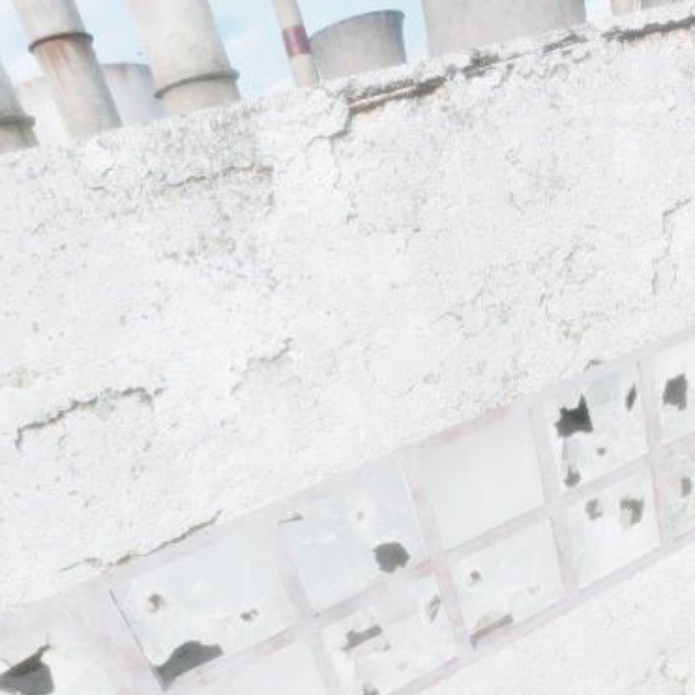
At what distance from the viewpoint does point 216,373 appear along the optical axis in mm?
4496

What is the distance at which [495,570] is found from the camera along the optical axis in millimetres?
10816

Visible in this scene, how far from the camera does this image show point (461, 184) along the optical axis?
4.86 m

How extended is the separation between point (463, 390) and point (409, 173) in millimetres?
1808

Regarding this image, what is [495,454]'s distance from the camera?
510 inches

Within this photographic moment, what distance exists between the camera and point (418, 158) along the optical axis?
4.73 m

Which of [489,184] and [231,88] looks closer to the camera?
[489,184]

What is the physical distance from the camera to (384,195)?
4.69 metres

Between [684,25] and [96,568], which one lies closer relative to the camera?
[96,568]

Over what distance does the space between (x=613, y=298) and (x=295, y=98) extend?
324 centimetres

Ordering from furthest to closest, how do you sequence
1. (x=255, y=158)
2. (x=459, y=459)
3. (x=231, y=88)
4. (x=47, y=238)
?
(x=231, y=88) > (x=459, y=459) > (x=255, y=158) > (x=47, y=238)

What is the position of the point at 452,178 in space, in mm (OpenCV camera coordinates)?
(847, -1292, 4828)

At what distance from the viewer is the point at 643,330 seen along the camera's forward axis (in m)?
5.60

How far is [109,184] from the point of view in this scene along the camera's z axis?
164 inches

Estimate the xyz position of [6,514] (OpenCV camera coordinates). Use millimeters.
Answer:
(-2301, 1162, 4216)

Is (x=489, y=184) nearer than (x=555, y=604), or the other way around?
(x=489, y=184)

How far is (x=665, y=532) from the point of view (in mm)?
6135

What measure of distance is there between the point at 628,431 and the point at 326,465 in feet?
39.3

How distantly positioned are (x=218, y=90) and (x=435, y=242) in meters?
19.7

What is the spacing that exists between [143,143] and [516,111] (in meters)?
2.80

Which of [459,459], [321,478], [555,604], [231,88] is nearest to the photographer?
[321,478]

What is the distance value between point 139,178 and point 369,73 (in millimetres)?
1769

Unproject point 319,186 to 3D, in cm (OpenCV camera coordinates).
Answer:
(-18, -113, 454)
